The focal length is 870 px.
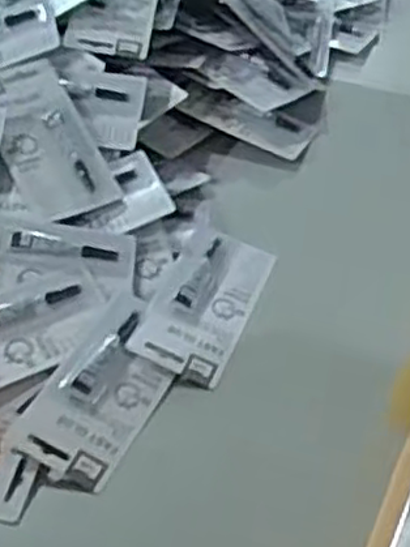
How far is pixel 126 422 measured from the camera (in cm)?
66.0

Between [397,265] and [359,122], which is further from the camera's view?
[359,122]

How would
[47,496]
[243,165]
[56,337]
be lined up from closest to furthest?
[47,496] < [56,337] < [243,165]

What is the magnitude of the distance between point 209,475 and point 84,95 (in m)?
0.370

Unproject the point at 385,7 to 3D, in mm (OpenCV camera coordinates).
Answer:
(232, -342, 1112)

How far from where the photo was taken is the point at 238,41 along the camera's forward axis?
37.12 inches

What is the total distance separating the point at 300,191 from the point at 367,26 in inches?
13.26

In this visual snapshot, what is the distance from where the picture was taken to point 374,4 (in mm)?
1102

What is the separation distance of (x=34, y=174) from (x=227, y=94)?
9.67 inches

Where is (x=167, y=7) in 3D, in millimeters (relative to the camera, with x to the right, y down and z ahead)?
(-39, -283, 942)

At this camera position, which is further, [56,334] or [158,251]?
[158,251]

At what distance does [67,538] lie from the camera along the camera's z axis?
601mm

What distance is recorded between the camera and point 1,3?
85.3 cm

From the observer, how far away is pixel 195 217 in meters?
0.825

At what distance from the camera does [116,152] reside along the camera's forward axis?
0.797 m

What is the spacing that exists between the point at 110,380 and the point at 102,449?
2.20 inches

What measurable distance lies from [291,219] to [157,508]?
31.0cm

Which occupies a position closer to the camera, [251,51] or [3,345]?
[3,345]

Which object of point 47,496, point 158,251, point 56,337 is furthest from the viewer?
point 158,251

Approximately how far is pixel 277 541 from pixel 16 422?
20.8cm

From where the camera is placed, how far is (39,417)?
651 millimetres

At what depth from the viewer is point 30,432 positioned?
2.105ft

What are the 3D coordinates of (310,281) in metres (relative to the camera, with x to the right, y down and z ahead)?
(0.095, 0.007, 0.785)
